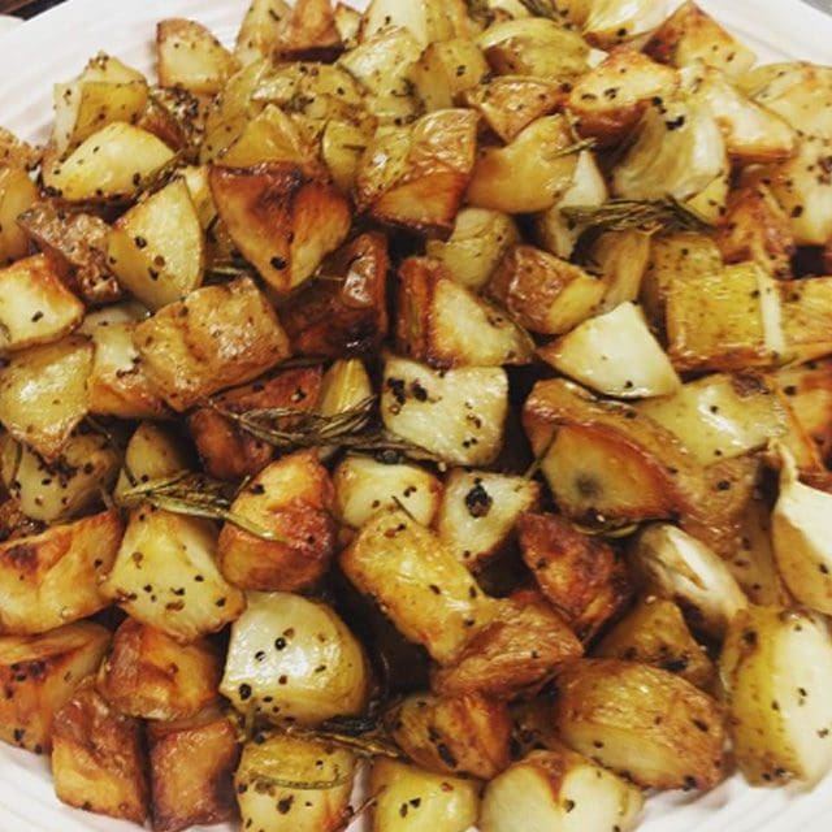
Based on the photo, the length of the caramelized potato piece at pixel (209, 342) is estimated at 0.029 meters.
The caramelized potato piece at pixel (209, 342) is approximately 0.021 meters in width.
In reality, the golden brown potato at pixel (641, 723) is 0.022 meters wide.
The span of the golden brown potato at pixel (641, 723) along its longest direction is 0.036 meters.
